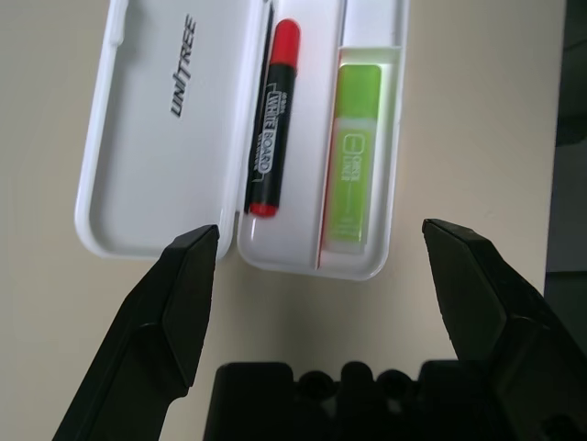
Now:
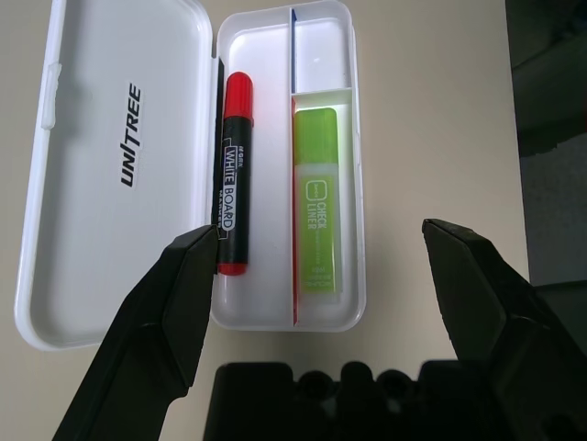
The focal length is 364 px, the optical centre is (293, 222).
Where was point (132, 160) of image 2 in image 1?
[182, 91]
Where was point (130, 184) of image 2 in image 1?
[179, 114]
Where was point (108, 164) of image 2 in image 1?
[161, 92]
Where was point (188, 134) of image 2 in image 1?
[234, 75]
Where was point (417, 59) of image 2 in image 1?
[469, 24]
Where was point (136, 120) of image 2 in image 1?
[188, 53]
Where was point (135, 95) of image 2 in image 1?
[190, 27]
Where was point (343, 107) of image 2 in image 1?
[388, 66]
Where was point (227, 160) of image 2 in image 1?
[269, 105]
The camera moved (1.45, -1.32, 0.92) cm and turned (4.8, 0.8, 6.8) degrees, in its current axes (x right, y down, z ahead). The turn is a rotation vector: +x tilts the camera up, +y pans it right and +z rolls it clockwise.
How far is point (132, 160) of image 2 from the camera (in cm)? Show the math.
Match in image 1: (182, 91)
Lens distortion: small
Without the rotation = (182, 91) rotated by (-4.8, -0.8, -6.8) degrees = (167, 138)
Shift in x = 167 − 132 = 35 px
Pixels from centre = 167 − 293 = -126 px
Depth = (focal length × move right − pixels from centre × move ahead) ÷ shift = (364 × 1.45 − (-126) × 0.92) ÷ 35 = (527.8 − (-115.92)) ÷ 35 = 643.72 ÷ 35 = 18.4 cm
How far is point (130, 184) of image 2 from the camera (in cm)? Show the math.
Match in image 1: (179, 114)
Lens distortion: small
Without the rotation = (179, 114) rotated by (-4.8, -0.8, -6.8) degrees = (166, 160)
Shift in x = 166 − 130 = 36 px
Pixels from centre = 166 − 293 = -127 px
Depth = (focal length × move right − pixels from centre × move ahead) ÷ shift = (364 × 1.45 − (-127) × 0.92) ÷ 36 = (527.8 − (-116.84)) ÷ 36 = 644.64 ÷ 36 = 17.9 cm
